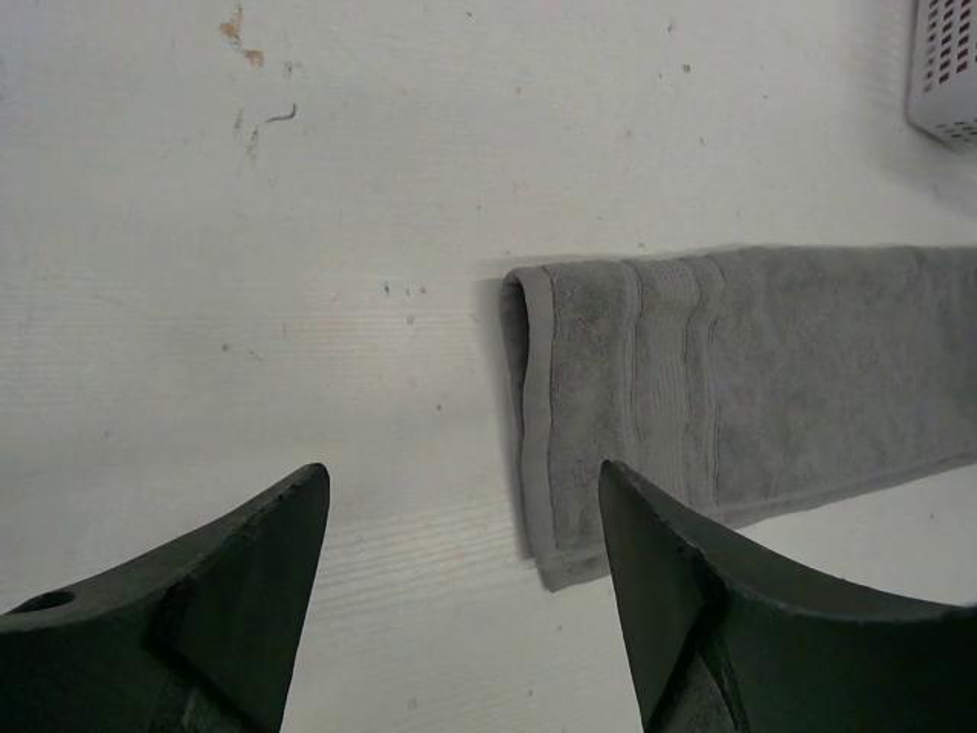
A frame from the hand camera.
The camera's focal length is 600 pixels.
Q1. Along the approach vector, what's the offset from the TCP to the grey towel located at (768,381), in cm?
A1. 17.8 cm

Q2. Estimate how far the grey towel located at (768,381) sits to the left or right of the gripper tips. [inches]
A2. Right: 7.5 in

